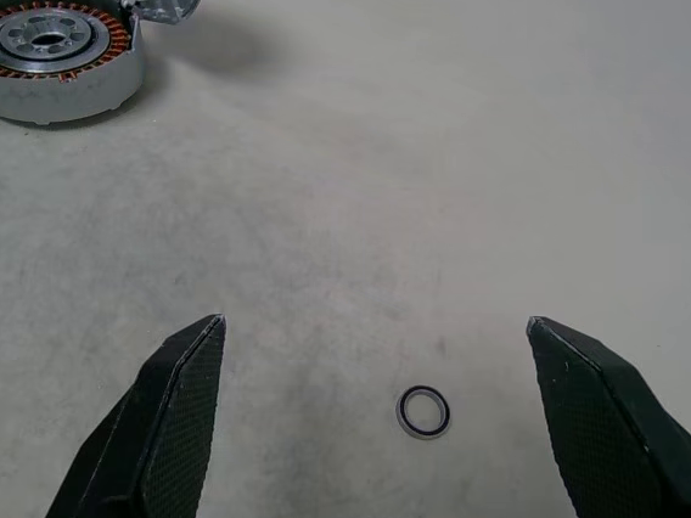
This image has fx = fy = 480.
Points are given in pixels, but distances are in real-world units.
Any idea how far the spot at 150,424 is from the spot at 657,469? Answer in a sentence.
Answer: A string stretched from the spot at 150,424 to the spot at 657,469 would measure 3 inches.
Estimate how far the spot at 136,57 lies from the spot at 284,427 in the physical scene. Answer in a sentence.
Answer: The vector from the spot at 284,427 to the spot at 136,57 has a length of 7 inches.
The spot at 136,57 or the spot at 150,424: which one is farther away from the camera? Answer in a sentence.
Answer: Between the spot at 136,57 and the spot at 150,424, the greater distance from the camera belongs to the spot at 136,57.
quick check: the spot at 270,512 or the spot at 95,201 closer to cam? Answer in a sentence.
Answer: Checking the spot at 270,512 against the spot at 95,201, the one with less depth is the spot at 270,512.
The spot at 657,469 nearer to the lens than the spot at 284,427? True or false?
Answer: True
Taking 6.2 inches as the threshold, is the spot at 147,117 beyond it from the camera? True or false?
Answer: True
